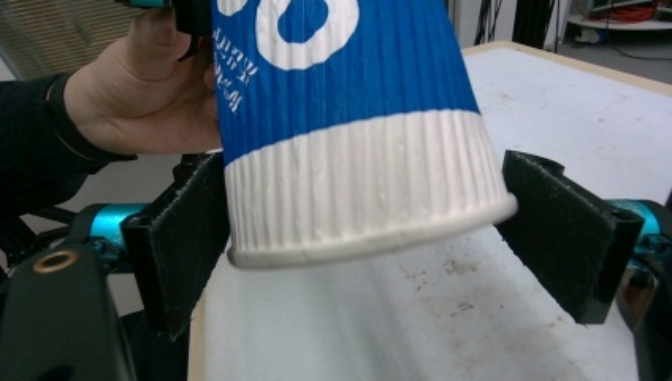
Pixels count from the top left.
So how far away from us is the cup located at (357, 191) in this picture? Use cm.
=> 7 centimeters
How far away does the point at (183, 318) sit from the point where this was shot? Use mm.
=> 77 millimeters
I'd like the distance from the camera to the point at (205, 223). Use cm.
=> 9 centimeters
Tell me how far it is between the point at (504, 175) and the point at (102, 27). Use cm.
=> 211 centimeters
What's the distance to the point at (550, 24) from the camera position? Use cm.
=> 126 centimeters
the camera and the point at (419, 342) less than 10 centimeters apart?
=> no
